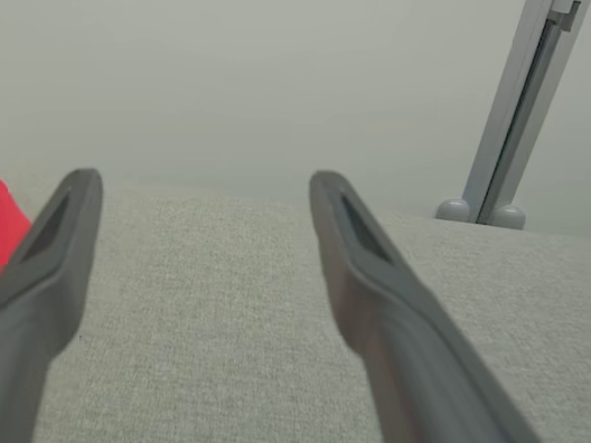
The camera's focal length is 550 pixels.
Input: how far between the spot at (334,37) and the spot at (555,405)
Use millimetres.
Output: approximately 462 mm
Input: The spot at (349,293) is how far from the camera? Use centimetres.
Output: approximately 8.5 cm
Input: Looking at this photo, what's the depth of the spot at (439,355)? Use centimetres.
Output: approximately 7.4 cm
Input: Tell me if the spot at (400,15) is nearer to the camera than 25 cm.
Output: no
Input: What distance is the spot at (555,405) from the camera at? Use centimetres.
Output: approximately 28.3 cm
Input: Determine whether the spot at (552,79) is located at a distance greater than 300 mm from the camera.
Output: yes
